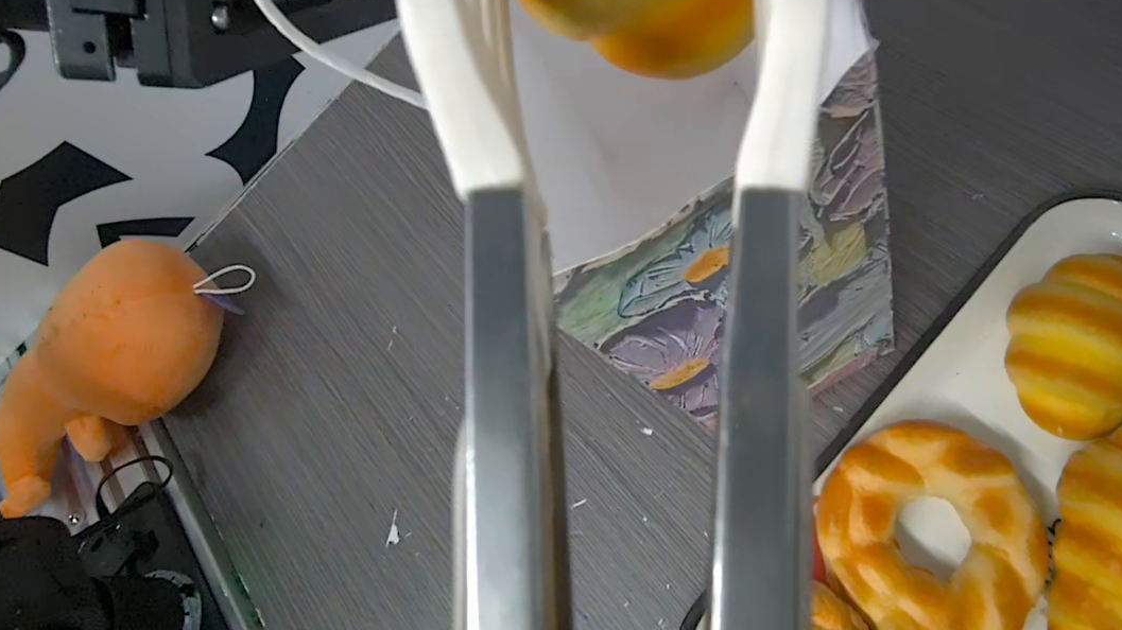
[request] longest dimension the orange plush toy
Tell me briefly.
[reply] Judging from the image, the orange plush toy is about 8.1 inches long.
